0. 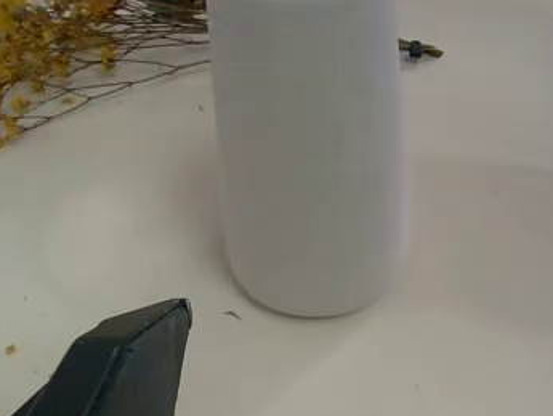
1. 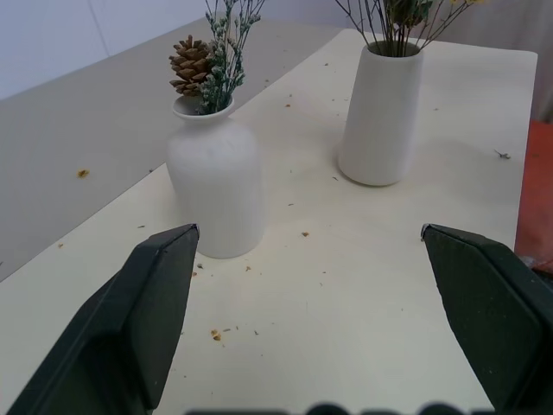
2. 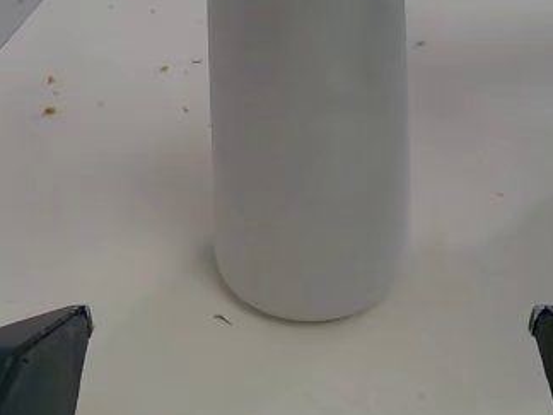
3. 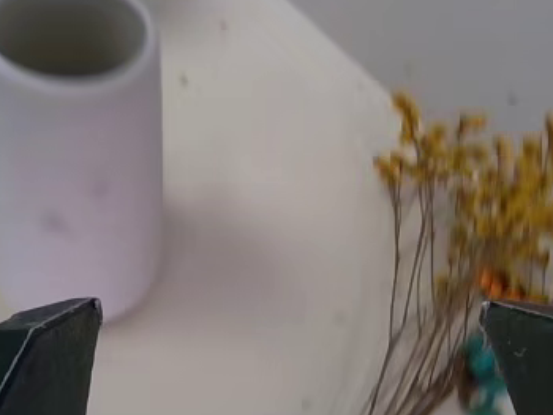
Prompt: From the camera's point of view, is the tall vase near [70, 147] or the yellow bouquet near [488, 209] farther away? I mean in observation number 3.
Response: the yellow bouquet

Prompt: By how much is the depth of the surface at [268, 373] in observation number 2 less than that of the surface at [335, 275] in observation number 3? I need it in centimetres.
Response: 8.3 cm

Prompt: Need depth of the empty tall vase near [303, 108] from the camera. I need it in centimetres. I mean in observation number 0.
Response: approx. 20.5 cm

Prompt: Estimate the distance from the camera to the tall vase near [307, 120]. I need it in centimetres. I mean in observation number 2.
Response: approx. 21.2 cm

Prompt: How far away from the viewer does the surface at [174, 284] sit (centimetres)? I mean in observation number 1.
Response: approx. 8.1 cm

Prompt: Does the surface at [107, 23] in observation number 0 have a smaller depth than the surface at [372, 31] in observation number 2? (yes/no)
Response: no

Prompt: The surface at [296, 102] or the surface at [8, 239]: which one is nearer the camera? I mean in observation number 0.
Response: the surface at [296, 102]

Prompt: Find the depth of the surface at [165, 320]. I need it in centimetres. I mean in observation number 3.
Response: approx. 29.3 cm

